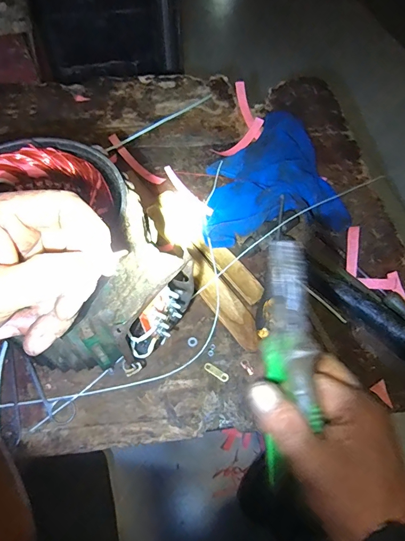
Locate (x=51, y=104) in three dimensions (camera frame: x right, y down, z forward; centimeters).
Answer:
(-30.5, -33.7, 74.3)

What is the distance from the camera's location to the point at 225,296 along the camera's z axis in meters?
0.519

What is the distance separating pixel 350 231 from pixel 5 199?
1.652 ft

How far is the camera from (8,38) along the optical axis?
70.2 centimetres

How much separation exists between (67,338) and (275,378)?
204 mm

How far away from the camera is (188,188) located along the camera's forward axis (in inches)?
25.27

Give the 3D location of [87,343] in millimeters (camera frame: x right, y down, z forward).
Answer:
(-114, 72, 363)

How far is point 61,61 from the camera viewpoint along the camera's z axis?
1.158m

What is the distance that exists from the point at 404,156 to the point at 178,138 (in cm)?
146.3

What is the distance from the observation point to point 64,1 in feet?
3.554

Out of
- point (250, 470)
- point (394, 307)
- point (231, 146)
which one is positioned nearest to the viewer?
point (394, 307)

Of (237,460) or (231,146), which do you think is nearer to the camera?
(231,146)

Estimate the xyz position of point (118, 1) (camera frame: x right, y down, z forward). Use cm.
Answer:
(-24.6, -78.7, 107.2)

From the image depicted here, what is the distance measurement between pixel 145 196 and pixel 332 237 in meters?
0.310

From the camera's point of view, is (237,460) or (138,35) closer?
(237,460)

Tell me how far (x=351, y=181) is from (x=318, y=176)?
0.074 meters

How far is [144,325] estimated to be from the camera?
364 millimetres

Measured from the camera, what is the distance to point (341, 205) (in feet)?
2.023

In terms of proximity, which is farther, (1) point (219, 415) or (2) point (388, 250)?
(2) point (388, 250)

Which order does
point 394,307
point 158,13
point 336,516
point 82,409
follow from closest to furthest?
point 336,516
point 82,409
point 394,307
point 158,13

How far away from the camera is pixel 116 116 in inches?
29.00

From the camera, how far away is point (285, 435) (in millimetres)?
230

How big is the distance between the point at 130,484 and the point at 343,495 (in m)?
0.793
